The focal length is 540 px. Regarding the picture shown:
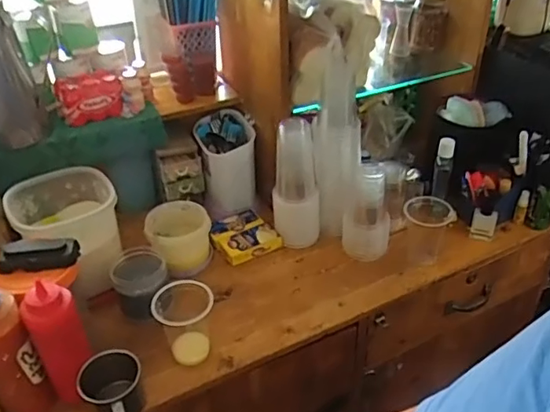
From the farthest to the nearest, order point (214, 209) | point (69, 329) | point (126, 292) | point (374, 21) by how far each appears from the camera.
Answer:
point (214, 209) → point (374, 21) → point (126, 292) → point (69, 329)

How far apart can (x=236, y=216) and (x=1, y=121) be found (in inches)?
18.51

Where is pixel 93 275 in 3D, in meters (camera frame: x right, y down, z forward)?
(-0.305, 0.118, 0.935)

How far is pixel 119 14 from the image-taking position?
129.1 cm

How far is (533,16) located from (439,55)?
212 mm

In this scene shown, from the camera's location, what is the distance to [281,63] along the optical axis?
3.136ft

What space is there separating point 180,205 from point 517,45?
0.805 metres

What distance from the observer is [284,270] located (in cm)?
103.9

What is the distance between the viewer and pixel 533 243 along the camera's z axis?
3.627 ft

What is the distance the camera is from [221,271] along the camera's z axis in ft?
3.405

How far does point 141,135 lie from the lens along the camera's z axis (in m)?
1.097

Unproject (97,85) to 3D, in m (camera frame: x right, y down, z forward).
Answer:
(-0.342, -0.233, 1.079)

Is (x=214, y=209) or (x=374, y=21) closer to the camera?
(x=374, y=21)

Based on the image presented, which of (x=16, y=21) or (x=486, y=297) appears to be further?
(x=486, y=297)

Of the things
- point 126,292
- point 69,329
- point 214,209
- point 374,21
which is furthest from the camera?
point 214,209

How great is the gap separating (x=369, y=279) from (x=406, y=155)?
308 mm

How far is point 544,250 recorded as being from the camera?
1.143 meters

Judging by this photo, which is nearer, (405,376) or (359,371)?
(359,371)

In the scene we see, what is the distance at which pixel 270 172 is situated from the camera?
3.786 ft

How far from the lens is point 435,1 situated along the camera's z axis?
113.4 cm

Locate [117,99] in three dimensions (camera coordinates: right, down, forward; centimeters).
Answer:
(-30.9, -21.0, 109.2)

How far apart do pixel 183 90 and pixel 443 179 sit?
568mm

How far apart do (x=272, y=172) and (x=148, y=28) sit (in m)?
0.411
